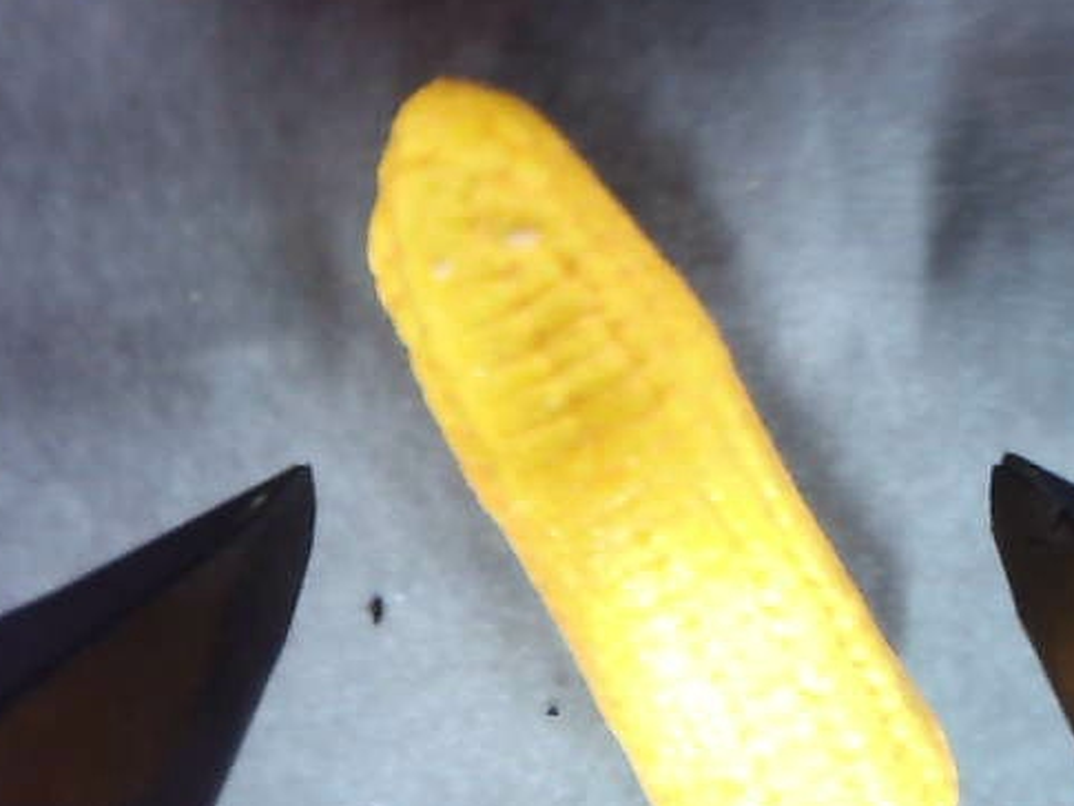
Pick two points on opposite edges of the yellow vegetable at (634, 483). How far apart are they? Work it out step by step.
Actual span ≈ 3.7 cm
Endpoints: (514, 551), (757, 414)
Span in the image = √((757 - 514)² + (551 - 414)²) = 279 px
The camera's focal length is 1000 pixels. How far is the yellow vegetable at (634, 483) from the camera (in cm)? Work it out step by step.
Depth = focal length · actual span / span in the image = 1000 · 3.7 / 279 = 13.3 cm
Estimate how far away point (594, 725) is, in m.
0.169
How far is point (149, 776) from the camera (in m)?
0.092
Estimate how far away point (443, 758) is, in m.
0.165
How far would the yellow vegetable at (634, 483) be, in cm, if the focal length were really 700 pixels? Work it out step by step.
Depth = focal length · actual span / span in the image = 700 · 3.7 / 279 = 9.3 cm
